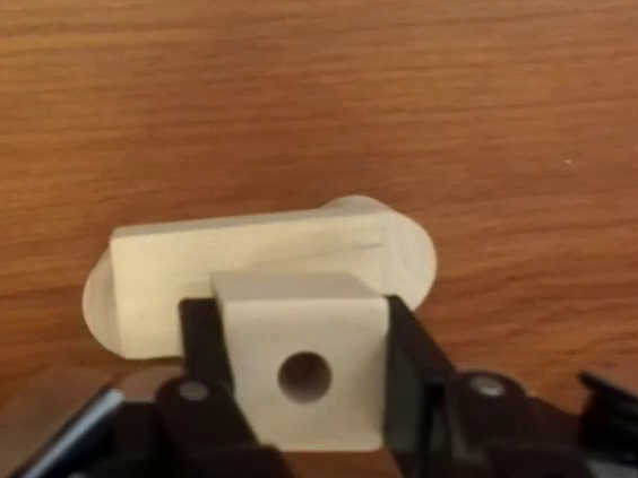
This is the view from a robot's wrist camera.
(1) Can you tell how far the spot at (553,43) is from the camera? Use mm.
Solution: It's about 235 mm away.
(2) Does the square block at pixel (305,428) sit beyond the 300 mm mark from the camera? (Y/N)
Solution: N
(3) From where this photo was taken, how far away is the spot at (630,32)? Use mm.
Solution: Around 236 mm.
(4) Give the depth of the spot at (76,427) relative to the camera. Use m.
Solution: Roughly 0.109 m from the viewpoint.
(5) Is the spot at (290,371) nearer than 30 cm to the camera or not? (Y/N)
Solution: Y
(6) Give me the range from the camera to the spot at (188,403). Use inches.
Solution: Depth: 4.8 in.
